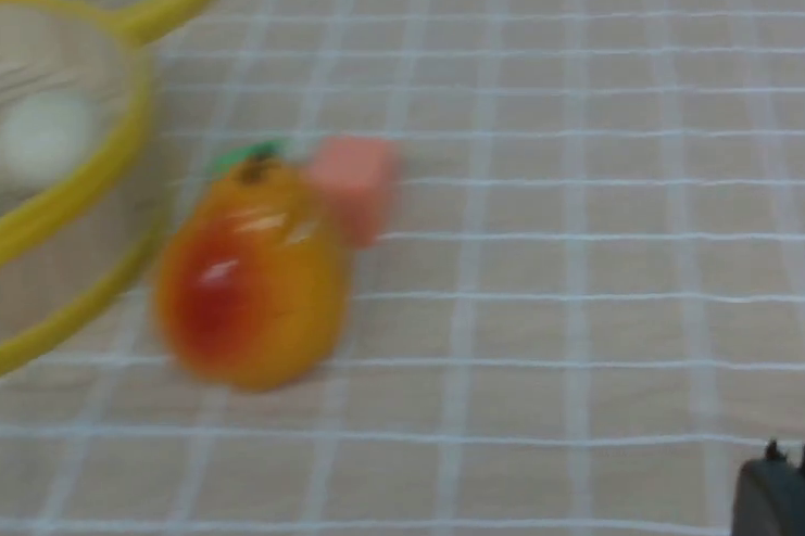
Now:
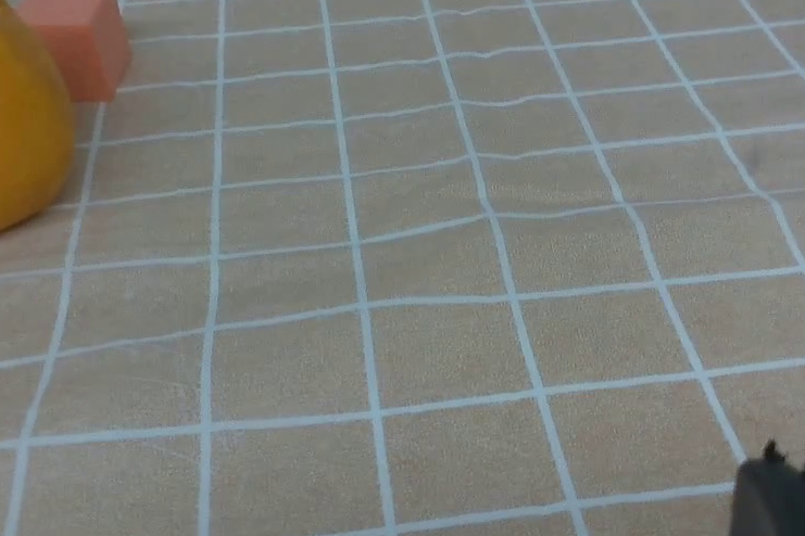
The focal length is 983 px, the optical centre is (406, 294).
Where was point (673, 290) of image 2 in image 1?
out of view
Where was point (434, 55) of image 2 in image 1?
[677, 233]
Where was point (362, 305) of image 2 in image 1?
[578, 519]
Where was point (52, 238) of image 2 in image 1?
[314, 397]
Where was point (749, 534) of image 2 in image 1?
on the gripper
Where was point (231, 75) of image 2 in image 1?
[482, 231]
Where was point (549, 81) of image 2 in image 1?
[791, 281]
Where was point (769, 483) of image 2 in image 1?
on the gripper
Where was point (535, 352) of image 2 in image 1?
out of view
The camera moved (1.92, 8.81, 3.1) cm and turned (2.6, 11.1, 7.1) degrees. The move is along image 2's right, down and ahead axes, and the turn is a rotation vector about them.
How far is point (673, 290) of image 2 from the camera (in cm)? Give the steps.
Same point in image 1: out of view, so can't triangulate
Estimated depth ≈ 31.6 cm
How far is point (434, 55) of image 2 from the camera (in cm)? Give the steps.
Same point in image 1: (677, 233)
Lens distortion: small
With the camera's turn undone = (677, 233) rotated by (-2.6, -11.1, -7.1) degrees = (474, 259)
Shift in y = 259 - 55 = 204 px
Pixels from centre = 259 - 294 = -35 px
Depth = (focal length · move down - pixels from centre · move ahead) / shift = (983 · 8.81 - (-35) · 3.1) / 204 = (8660.23 - (-108.5)) / 204 = 8768.73 / 204 = 43.0 cm
